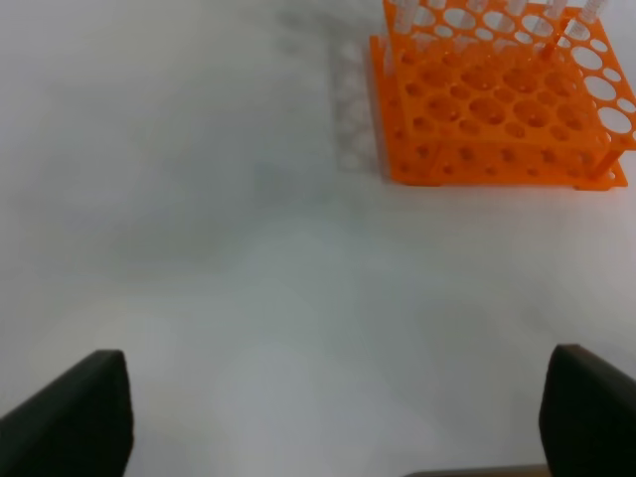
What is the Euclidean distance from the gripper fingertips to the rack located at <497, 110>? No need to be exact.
40 cm.
